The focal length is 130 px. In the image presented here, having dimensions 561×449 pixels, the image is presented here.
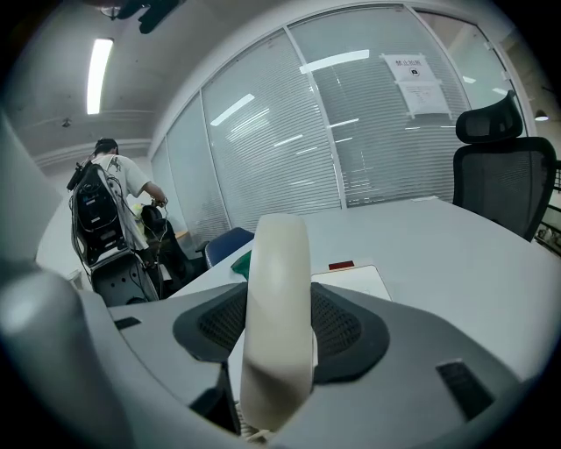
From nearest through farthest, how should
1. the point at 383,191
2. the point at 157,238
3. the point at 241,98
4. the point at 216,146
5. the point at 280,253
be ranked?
the point at 280,253 → the point at 383,191 → the point at 157,238 → the point at 241,98 → the point at 216,146

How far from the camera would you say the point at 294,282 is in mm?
88

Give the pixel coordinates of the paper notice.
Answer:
[412,72]

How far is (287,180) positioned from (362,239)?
682mm

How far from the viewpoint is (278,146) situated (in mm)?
871

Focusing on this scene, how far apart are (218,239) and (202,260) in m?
0.890

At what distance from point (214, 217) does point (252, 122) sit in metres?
1.062

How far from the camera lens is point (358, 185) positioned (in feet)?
2.392

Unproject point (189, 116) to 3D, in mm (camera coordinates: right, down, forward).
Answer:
(-1083, -1239, 1163)

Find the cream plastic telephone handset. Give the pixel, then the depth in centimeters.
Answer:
(279,288), 8.4 centimeters

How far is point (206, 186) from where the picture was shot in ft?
4.376

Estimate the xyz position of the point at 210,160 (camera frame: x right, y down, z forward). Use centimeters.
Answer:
(-70.0, -59.3, 118.8)

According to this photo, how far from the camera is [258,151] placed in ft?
3.109

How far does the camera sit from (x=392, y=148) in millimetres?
574

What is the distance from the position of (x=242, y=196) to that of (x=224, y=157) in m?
0.410

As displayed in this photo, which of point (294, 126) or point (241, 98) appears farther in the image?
point (241, 98)

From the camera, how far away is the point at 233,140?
3.324ft

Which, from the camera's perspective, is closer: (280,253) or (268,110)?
(280,253)

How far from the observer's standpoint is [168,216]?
2.110 metres
